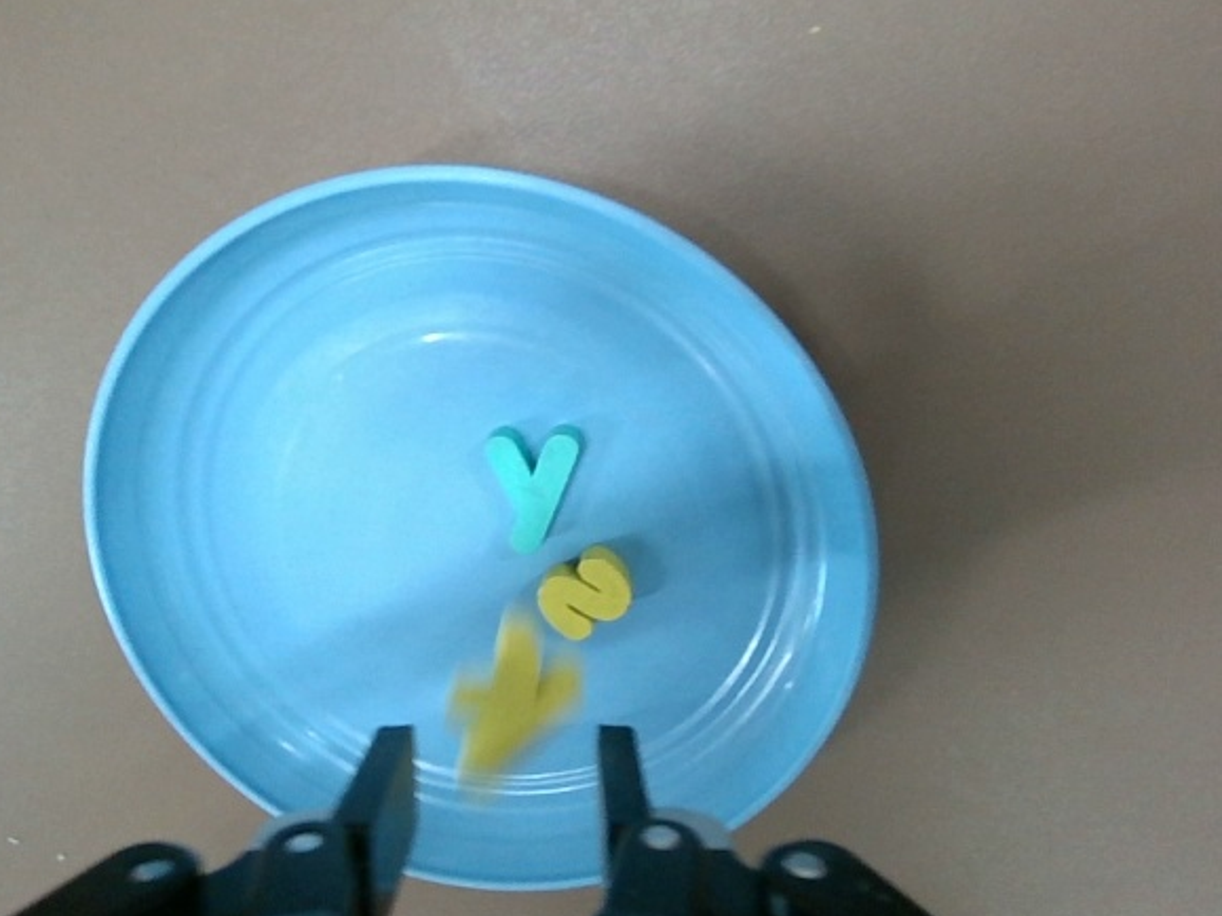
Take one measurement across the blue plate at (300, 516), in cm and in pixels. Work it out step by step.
Physical size ≈ 19.4 cm
Edge pixels: (110, 361), (851, 685)
Size in pixels = √((851 − 110)² + (685 − 361)²) = 809 px
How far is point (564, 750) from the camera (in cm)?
23.3
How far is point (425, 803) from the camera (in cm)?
24.1
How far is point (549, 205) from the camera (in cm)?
17.0
